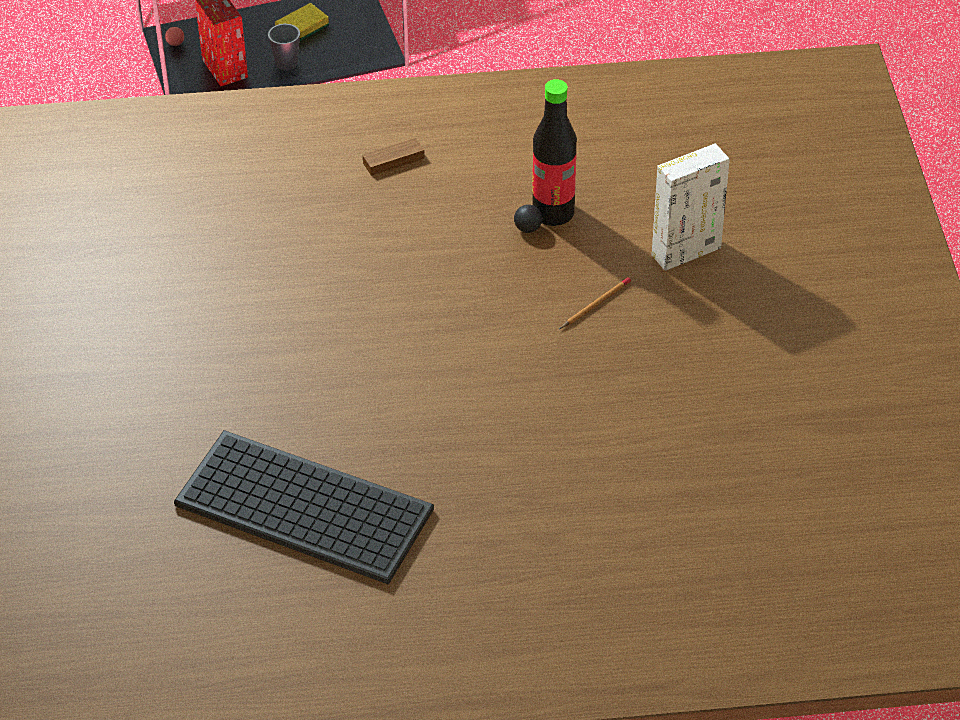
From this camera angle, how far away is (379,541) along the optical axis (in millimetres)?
2871

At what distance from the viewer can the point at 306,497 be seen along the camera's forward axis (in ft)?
9.565

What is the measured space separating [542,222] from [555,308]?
0.548 ft

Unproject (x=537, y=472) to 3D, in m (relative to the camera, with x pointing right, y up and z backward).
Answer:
(0.073, -0.144, -2.963)

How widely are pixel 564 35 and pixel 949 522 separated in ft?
7.372

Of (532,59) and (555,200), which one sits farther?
(532,59)

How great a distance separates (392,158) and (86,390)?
1.919 ft

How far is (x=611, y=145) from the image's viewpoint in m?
3.382

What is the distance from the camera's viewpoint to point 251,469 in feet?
9.669

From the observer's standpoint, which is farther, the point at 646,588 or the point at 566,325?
the point at 566,325

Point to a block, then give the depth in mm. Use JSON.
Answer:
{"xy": [393, 156], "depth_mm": 3345}

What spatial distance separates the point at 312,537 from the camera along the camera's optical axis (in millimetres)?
2872

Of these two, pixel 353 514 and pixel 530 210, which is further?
pixel 530 210

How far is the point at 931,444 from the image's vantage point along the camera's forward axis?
9.809ft

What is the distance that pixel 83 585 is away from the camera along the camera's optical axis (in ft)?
9.335

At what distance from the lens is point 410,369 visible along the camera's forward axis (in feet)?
10.121

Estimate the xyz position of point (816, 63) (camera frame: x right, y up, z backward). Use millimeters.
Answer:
(509, 448, -3504)

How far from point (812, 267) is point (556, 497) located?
1.794 feet

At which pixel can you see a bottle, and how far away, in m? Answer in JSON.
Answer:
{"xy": [554, 159], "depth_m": 3.176}
